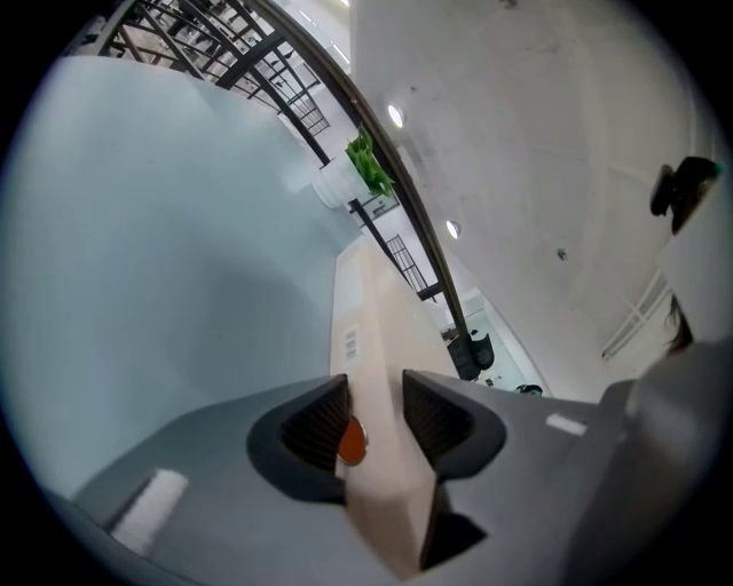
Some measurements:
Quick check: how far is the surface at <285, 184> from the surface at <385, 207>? roughly 6605 mm
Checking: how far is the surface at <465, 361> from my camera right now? roughly 1200 mm
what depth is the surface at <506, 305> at roughly 3393 mm
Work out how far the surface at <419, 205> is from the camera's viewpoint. roughly 638 mm
